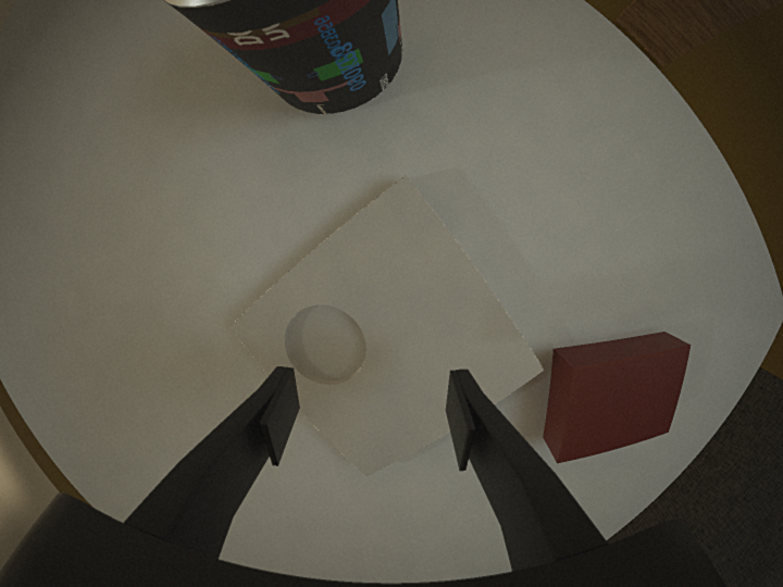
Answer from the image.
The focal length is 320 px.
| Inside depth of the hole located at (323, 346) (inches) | 0.2 |
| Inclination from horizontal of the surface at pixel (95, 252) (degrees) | 0 |
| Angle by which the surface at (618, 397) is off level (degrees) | 0 |
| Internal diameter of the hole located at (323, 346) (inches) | 1.7 |
